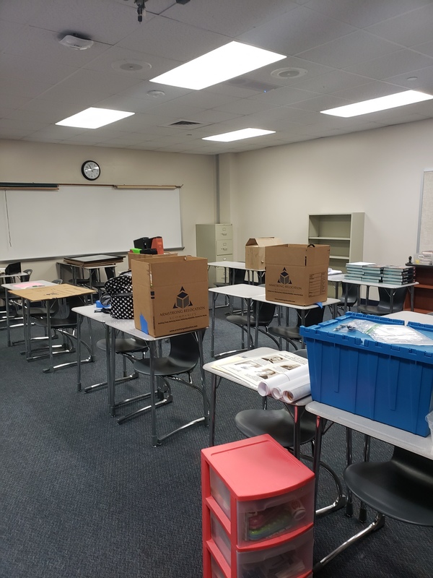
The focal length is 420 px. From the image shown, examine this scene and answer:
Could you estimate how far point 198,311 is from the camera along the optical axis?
2.85 meters

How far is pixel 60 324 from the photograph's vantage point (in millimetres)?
4219

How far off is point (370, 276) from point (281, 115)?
7.62 feet

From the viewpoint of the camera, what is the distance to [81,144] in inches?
283

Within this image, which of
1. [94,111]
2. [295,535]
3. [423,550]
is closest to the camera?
[295,535]

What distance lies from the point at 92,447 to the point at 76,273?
189 inches

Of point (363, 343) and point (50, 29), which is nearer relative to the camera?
point (363, 343)

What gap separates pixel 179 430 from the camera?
9.63 feet

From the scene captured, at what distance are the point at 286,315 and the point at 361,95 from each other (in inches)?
99.0

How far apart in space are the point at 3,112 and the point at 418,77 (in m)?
4.43

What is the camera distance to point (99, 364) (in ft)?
14.3

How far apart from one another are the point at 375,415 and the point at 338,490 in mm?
930

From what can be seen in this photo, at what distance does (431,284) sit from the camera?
222 inches

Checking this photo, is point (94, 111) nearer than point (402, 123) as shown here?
Yes

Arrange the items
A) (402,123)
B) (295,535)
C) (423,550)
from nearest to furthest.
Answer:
(295,535) → (423,550) → (402,123)

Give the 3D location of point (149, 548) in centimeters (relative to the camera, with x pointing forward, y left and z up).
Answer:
(192, 30, -118)

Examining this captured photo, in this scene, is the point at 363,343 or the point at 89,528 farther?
the point at 89,528

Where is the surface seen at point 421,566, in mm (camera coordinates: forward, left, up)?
(1790, -875, -1182)

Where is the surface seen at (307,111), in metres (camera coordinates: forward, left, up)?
(5.17, -1.11, 2.18)

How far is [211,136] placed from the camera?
672cm

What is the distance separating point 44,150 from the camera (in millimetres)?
6902

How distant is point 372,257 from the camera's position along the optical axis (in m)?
6.70

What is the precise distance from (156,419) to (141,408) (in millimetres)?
212
